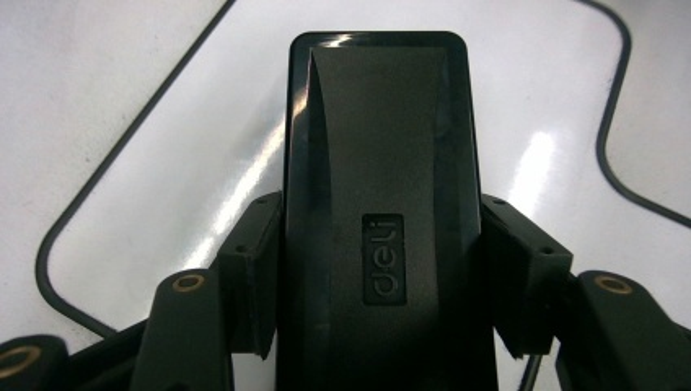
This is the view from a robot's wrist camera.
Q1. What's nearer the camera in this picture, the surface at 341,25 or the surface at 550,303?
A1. surface at 550,303

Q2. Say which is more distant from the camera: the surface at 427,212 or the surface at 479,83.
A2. surface at 479,83

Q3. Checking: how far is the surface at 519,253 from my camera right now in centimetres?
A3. 6.5

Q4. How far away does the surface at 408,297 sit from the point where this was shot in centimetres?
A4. 7.2

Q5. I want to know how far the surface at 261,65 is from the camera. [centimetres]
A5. 14.1

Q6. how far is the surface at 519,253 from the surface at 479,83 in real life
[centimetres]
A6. 9.8

